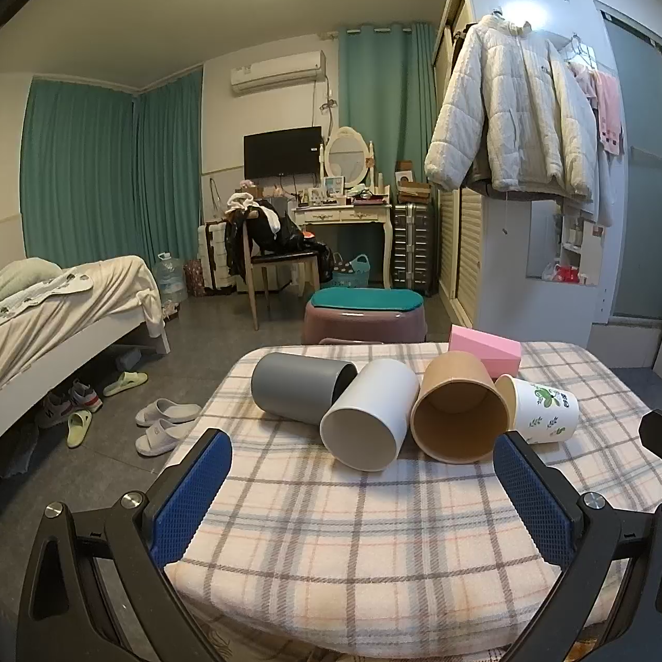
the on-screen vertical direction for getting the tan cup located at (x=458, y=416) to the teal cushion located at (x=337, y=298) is up
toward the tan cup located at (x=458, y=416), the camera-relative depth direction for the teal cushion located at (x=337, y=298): closer
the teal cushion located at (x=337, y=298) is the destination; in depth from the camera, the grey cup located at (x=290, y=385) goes farther
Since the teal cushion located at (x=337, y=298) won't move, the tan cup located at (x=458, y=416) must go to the left in the image to meet it.
